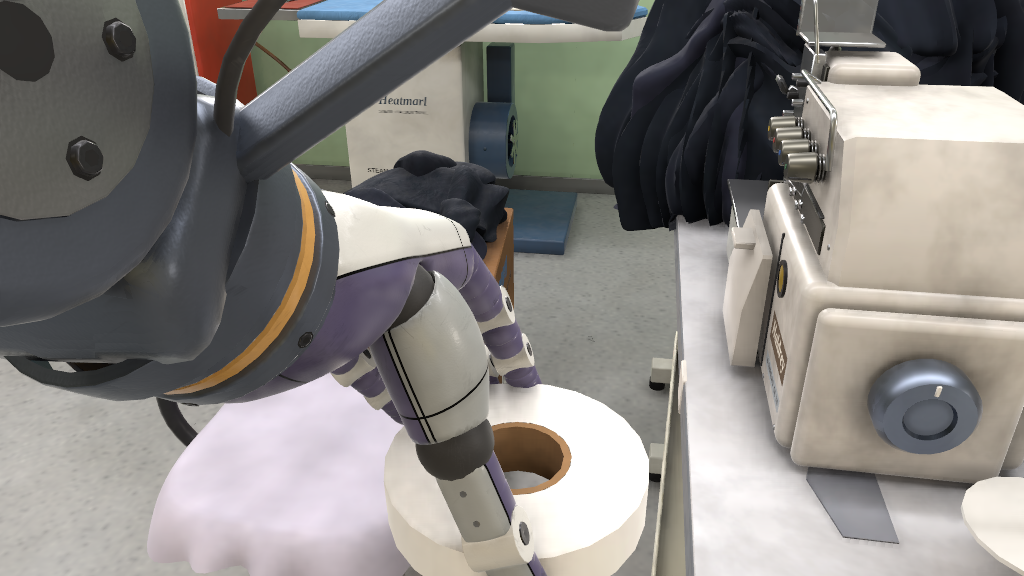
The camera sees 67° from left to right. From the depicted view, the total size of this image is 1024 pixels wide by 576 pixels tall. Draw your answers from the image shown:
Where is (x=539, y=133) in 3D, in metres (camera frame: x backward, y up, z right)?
(-3.476, 0.694, 0.124)

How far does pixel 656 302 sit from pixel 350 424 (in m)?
1.64

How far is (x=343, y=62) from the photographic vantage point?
0.415ft

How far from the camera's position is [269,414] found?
3.909 ft

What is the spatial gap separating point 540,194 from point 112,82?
3302 mm

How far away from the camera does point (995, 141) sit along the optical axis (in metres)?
0.63

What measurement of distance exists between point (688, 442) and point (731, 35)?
708 millimetres

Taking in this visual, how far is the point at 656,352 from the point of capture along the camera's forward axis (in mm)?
2348

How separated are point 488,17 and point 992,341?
657 mm

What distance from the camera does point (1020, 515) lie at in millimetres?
588

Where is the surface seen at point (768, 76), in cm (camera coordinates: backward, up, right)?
(-115.0, 31.4, 38.1)

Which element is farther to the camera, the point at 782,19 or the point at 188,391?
the point at 782,19

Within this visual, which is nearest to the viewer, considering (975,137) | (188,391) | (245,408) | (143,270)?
(143,270)

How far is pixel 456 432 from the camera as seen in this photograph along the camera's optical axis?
213 millimetres

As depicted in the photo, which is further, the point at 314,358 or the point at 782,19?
the point at 782,19

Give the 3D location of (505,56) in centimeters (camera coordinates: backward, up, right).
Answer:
(-304.7, 91.2, -2.6)

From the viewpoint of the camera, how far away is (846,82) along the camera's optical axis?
80.9cm

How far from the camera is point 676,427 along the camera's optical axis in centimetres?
102.0

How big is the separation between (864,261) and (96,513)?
1.75m

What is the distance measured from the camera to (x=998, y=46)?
3.613 ft

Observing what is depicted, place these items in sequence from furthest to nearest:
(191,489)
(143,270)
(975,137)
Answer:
(191,489) → (975,137) → (143,270)

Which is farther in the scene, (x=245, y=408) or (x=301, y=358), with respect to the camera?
(x=245, y=408)

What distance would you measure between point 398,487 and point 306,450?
0.90 meters
